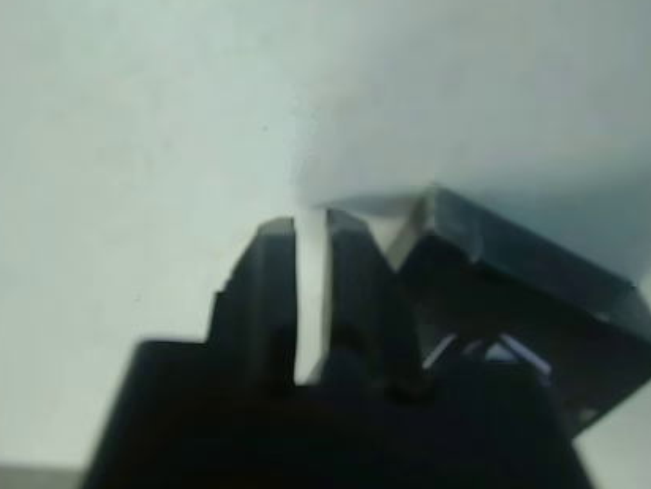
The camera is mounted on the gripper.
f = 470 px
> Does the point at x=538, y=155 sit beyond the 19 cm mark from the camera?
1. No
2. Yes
1. No
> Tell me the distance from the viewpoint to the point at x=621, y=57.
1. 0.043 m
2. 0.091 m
2. 0.091 m
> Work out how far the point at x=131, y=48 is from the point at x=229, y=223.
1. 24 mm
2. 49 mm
2. 49 mm
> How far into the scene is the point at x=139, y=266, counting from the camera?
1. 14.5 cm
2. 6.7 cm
1. 14.5 cm
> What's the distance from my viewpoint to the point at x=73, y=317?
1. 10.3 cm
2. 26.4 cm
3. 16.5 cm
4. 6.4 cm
3. 16.5 cm
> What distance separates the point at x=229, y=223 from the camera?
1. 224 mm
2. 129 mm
2. 129 mm
